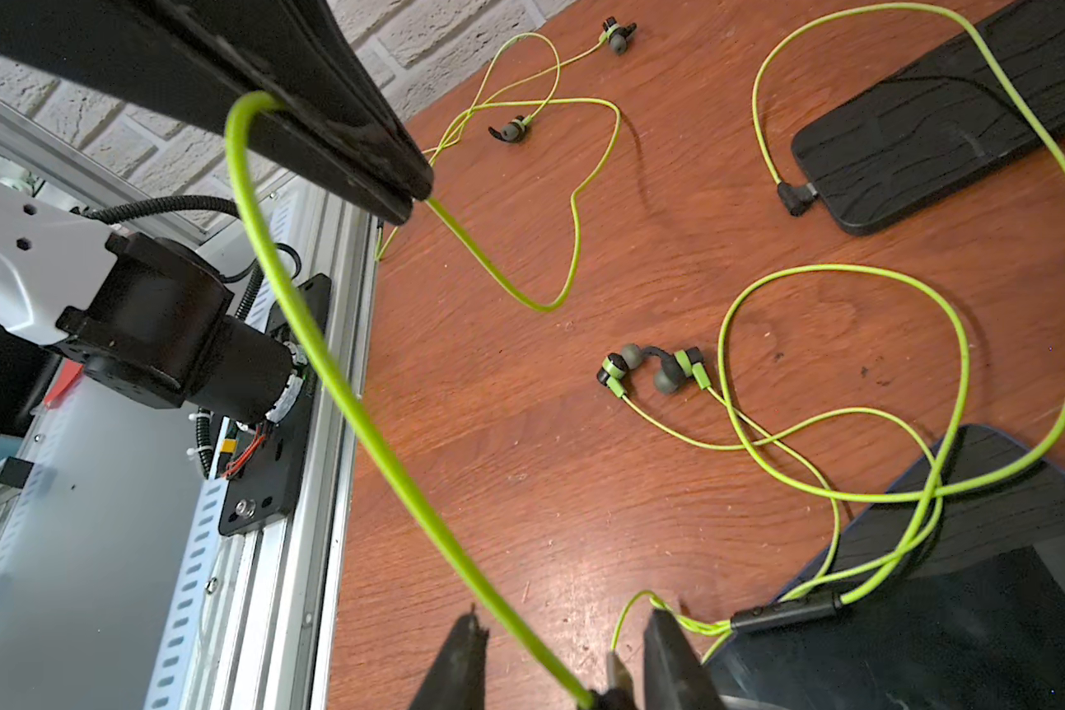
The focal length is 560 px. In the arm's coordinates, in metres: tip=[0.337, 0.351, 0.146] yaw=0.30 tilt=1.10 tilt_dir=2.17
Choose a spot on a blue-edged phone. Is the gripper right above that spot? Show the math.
Blue-edged phone: pixel (1000, 658)
Where the gripper would land: (570, 646)
Offset right in the picture: about 0.068 m
Offset up in the picture: about 0.002 m
Picture right, in the arm's axes = (cos(yaw), sin(yaw)) = (cos(0.30), sin(0.30)) = (0.955, 0.296)
Picture up, in the arm's axes = (-sin(yaw), cos(yaw)) = (-0.296, 0.955)
Move = offset right * picture right + offset up * picture up = 0.068 * (0.955, 0.296) + 0.002 * (-0.296, 0.955) = (0.064, 0.022) m
Goal = tip + move = (0.337, 0.351) + (0.064, 0.022) = (0.401, 0.373) m
Distance to move = sqrt(0.064^2 + 0.022^2) = 0.068 m
Lined up (within 0.02 m)? 0.068 >= 0.02, so no
